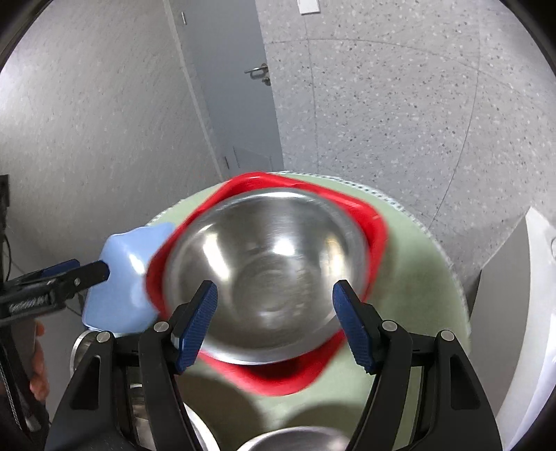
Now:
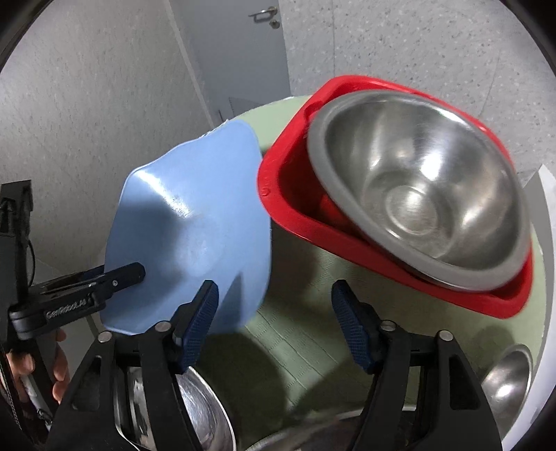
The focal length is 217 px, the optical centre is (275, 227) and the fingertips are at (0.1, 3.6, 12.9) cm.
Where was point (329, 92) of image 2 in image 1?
[215, 198]
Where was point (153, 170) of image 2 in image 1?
[123, 238]
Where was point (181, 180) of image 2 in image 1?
[139, 250]
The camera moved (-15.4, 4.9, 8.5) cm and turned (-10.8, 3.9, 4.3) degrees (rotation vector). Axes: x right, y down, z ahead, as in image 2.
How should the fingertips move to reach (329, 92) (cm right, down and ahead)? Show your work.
In image 1: (215, 198)
Lens distortion: too large to triangulate
Depth ~ 16.9 cm
Right of the camera ~ 5.0 cm
Down from the camera ~ -12.6 cm
From the fingertips = (right, down, depth) - fingertips = (5.0, -12.6, 16.9) - (0.1, 3.6, 12.9) = (4.9, -16.2, 4.0) cm
If I closed now, would that point be between the fingertips? no
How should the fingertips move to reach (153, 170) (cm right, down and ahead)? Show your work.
In image 1: (123, 238)
Lens distortion: too large to triangulate
Depth ~ 19.9 cm
Right of the camera ~ -13.0 cm
Down from the camera ~ -6.1 cm
From the fingertips = (right, down, depth) - fingertips = (-13.0, -6.1, 19.9) - (0.1, 3.6, 12.9) = (-13.1, -9.7, 7.0) cm
If I closed now, would that point be between the fingertips? no
